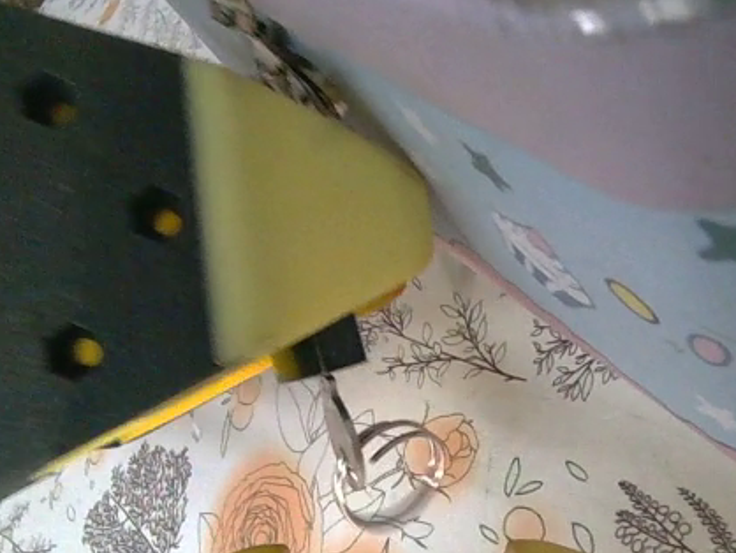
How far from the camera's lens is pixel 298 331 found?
80mm

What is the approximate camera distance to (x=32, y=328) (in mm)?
71

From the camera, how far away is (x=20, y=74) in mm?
73

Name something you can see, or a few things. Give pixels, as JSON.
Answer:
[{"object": "metal ring", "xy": [390, 485]}, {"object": "small key", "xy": [338, 423]}]

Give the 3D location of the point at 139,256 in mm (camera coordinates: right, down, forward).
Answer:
(-24, -2, 74)

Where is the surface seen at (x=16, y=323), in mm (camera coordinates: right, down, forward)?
(-36, 5, 70)

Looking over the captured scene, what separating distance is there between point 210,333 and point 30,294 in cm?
1.8

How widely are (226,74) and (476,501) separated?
0.096m

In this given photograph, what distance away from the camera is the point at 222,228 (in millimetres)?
76

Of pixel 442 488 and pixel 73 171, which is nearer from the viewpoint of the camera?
pixel 73 171

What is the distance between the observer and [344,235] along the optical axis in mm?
88

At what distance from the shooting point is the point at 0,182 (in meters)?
0.071

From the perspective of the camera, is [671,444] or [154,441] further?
[154,441]

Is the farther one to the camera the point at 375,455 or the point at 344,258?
the point at 375,455

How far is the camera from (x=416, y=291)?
17.0 centimetres

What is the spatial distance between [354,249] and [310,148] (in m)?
0.014

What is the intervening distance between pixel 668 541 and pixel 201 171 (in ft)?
0.305

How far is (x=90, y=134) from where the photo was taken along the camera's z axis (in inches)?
2.94
